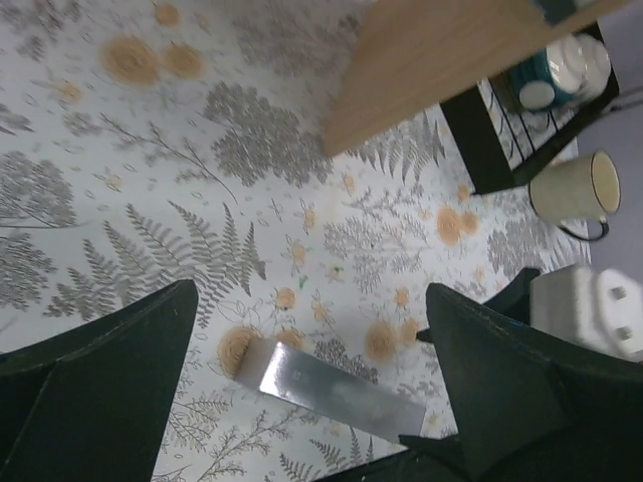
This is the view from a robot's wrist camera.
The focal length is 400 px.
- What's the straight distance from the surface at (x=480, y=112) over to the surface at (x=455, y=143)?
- 3.0 inches
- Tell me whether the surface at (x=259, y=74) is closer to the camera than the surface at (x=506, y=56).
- no
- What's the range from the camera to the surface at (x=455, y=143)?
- 19.6 inches
